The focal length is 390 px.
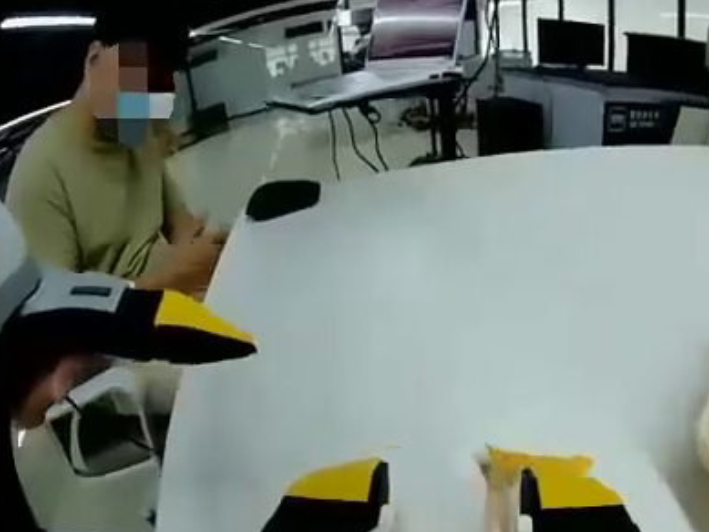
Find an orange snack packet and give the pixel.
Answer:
[489,531]

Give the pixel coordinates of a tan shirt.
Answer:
(108,201)

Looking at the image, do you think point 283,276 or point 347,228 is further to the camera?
point 347,228

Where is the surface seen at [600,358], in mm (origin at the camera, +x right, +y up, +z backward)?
(147, -56, -193)

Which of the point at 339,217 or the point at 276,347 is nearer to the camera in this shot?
the point at 276,347

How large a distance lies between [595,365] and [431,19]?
2.051 feet

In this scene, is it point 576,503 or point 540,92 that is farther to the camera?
point 540,92

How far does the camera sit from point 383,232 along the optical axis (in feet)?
1.258

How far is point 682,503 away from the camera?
0.103 meters

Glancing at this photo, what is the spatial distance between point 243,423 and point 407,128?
4468 millimetres

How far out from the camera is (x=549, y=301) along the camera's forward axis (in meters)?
0.248

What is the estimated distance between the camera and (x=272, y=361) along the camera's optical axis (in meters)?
0.256

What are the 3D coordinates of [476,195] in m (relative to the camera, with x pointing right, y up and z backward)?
(0.138, 0.083, -0.424)

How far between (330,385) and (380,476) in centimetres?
13.8

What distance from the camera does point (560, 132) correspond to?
6.572 feet

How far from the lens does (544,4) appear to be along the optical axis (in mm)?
3640

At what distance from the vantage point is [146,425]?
0.586 meters

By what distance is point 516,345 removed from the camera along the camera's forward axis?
0.221m

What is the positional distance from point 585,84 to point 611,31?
233.2 cm
